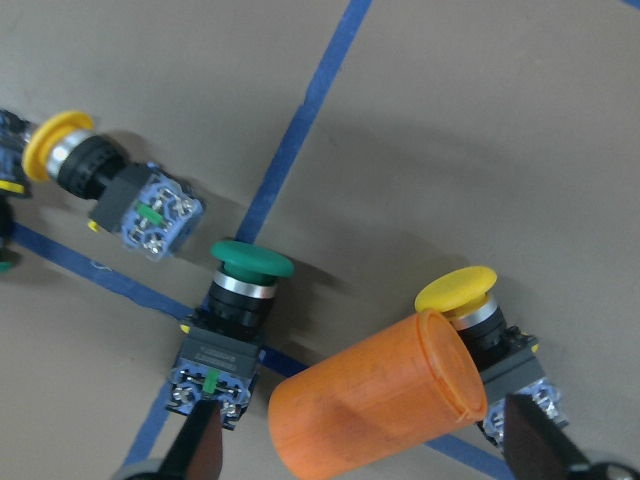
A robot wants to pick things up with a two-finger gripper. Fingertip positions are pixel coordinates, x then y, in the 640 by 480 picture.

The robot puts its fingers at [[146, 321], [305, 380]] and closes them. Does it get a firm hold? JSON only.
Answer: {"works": true}

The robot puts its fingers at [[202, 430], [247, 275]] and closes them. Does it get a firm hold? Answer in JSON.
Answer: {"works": false, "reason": "finger_hits_object"}

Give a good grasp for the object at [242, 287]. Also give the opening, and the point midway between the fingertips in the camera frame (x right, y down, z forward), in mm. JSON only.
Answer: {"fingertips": [[171, 311], [290, 350]], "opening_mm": 61, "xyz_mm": [-44, 43, 224]}

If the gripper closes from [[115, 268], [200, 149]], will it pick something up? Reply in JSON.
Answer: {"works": true}

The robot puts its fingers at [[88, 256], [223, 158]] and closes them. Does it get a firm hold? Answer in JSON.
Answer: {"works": true}

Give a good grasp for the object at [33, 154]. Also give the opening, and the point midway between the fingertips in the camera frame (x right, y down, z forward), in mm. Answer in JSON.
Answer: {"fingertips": [[98, 239], [163, 143]], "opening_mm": 56, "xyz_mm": [-93, -24, 225]}

